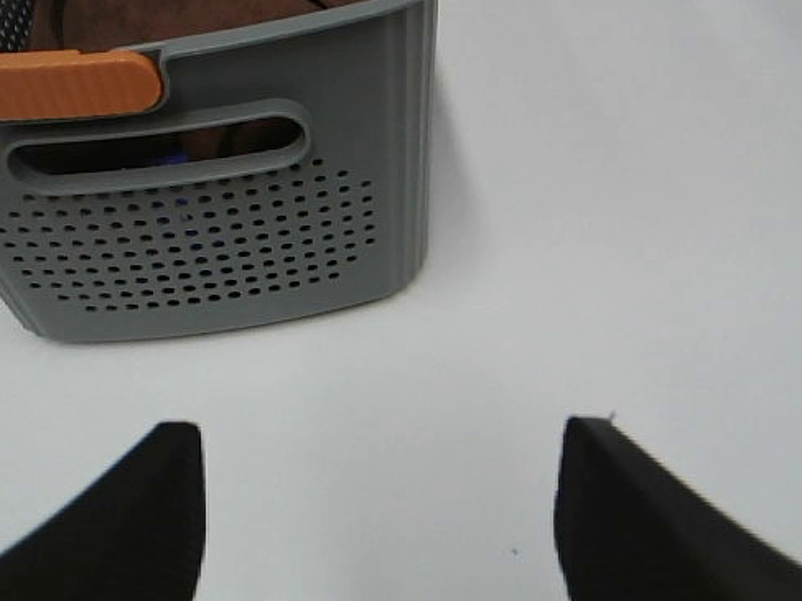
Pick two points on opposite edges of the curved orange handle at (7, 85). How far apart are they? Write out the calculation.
Physical size ~ 2.4 cm
Endpoints: (7, 53), (9, 120)
Apparent size = sqrt((9 - 7)**2 + (120 - 53)**2) = 67 px
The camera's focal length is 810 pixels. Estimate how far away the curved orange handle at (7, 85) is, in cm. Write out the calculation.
Distance = focal length * physical size / apparent size = 810 * 2.4 / 67 = 29.0 cm
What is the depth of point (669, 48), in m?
0.586
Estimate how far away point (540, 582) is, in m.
0.349
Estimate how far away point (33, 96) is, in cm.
29.3
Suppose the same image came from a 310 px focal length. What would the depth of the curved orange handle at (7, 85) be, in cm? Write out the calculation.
Distance = focal length * physical size / apparent size = 310 * 2.4 / 67 = 11.1 cm
